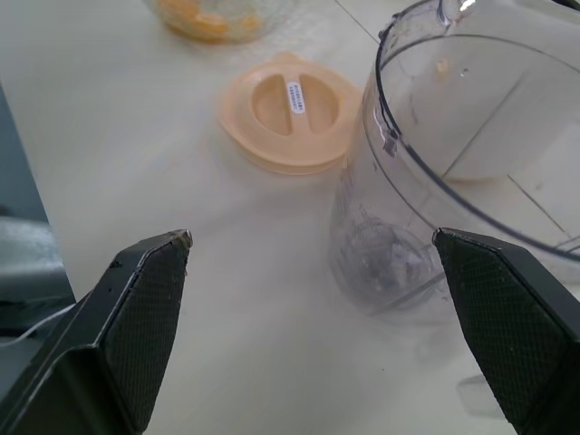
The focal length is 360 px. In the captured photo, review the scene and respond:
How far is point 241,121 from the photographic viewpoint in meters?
0.294

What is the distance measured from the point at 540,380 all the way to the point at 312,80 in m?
0.301

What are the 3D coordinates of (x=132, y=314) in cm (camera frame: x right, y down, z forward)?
(-2.7, 1.7, 6.4)

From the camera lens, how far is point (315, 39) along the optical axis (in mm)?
389

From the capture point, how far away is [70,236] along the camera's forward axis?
25.8 cm

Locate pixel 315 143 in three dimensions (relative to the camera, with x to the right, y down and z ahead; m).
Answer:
(0.024, -0.059, 0.288)

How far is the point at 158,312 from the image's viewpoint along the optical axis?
0.247 feet

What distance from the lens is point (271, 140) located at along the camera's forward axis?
286 millimetres

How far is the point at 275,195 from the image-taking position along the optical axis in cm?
28.5

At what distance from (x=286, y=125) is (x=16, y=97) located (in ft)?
0.799

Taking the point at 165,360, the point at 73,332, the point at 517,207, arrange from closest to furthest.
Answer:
the point at 73,332, the point at 165,360, the point at 517,207

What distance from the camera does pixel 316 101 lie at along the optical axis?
325 mm

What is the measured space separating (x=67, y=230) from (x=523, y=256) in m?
0.281

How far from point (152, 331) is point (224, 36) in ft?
1.175

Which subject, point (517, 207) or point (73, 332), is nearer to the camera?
point (73, 332)

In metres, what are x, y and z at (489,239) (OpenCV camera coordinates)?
(0.048, 0.005, 0.083)

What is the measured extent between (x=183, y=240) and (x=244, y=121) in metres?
0.212

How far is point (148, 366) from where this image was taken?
69 mm

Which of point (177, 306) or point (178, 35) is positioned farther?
point (178, 35)

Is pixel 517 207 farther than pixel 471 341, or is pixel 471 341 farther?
pixel 517 207

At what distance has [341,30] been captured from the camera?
0.404 meters

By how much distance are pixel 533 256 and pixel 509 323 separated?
1.5 centimetres

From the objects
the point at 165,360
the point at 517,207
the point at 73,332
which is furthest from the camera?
the point at 517,207
